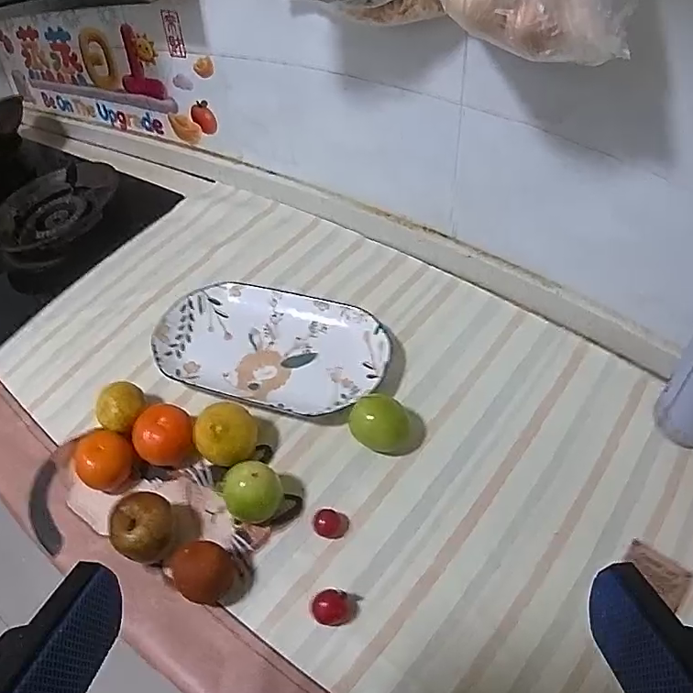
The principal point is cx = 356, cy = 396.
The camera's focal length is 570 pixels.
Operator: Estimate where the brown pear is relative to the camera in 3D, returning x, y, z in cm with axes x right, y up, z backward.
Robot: (-18.5, -10.4, -46.1)
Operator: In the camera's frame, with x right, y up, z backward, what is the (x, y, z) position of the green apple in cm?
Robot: (-8.7, -7.4, -48.4)
